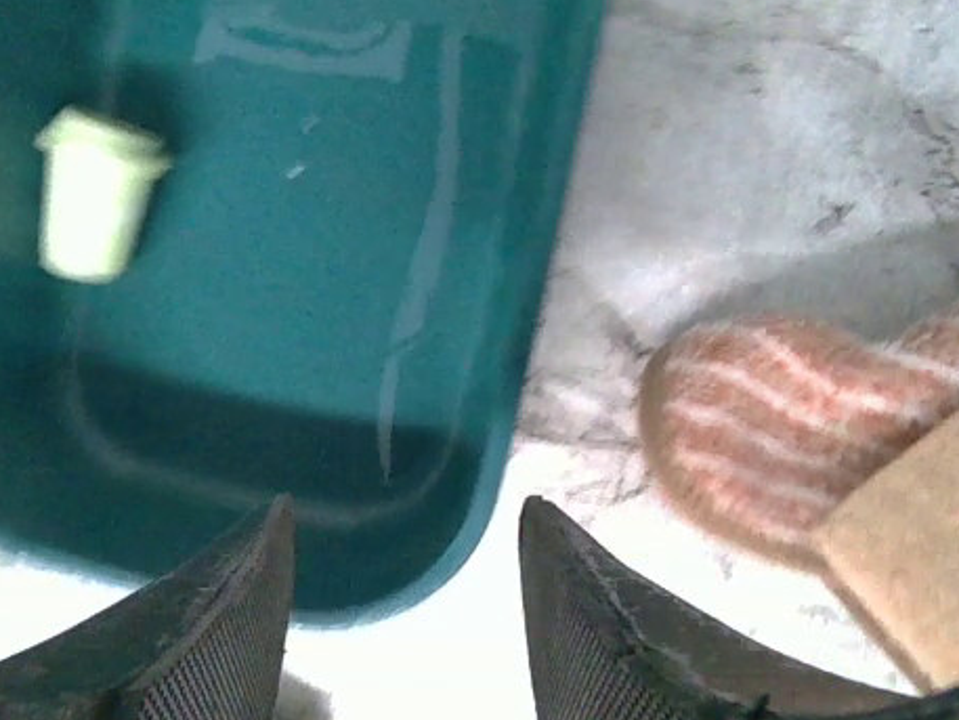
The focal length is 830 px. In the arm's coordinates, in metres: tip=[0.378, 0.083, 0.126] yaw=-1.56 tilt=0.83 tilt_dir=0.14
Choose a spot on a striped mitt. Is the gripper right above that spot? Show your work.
Striped mitt: pixel (834, 431)
Where the gripper would land: (448, 465)
Offset right in the image ≈ 0.106 m
Offset up in the image ≈ 0.012 m
Image right, in the arm's axes = (cos(yaw), sin(yaw)) = (cos(-1.56), sin(-1.56)) = (0.011, -1.000)
Image up, in the arm's axes = (-sin(yaw), cos(yaw)) = (1.000, 0.011)
Move = offset right * image right + offset up * image up = 0.106 * (0.011, -1.000) + 0.012 * (1.000, 0.011) = (0.013, -0.106) m
Target = tip + move = (0.378, 0.083) + (0.013, -0.106) = (0.391, -0.023) m
Distance to move = sqrt(0.013^2 + (-0.106)^2) = 0.107 m
Lined up (within 0.02 m)? 0.107 >= 0.02, so no
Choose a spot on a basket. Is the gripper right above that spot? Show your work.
Basket: pixel (548, 250)
Where the gripper would land: (448, 465)
Offset right in the image ≈ 0.029 m
Offset up in the image ≈ 0.056 m
Image right, in the arm's axes = (cos(yaw), sin(yaw)) = (cos(-1.56), sin(-1.56)) = (0.011, -1.000)
Image up, in the arm's axes = (-sin(yaw), cos(yaw)) = (1.000, 0.011)
Move = offset right * image right + offset up * image up = 0.029 * (0.011, -1.000) + 0.056 * (1.000, 0.011) = (0.056, -0.028) m
Target = tip + move = (0.378, 0.083) + (0.056, -0.028) = (0.434, 0.055) m
Distance to move = sqrt(0.056^2 + (-0.028)^2) = 0.063 m
Lined up (within 0.02 m)? 0.063 >= 0.02, so no
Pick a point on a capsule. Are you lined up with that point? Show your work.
Capsule: pixel (97, 189)
Where the gripper would land: (448, 465)
Offset right in the image ≈ -0.100 m
Offset up in the image ≈ 0.081 m
Image right, in the arm's axes = (cos(yaw), sin(yaw)) = (cos(-1.56), sin(-1.56)) = (0.011, -1.000)
Image up, in the arm's axes = (-sin(yaw), cos(yaw)) = (1.000, 0.011)
Move = offset right * image right + offset up * image up = -0.100 * (0.011, -1.000) + 0.081 * (1.000, 0.011) = (0.080, 0.101) m
Target = tip + move = (0.378, 0.083) + (0.080, 0.101) = (0.458, 0.184) m
Distance to move = sqrt(0.080^2 + 0.101^2) = 0.129 m
Lined up (within 0.02 m)? 0.129 >= 0.02, so no
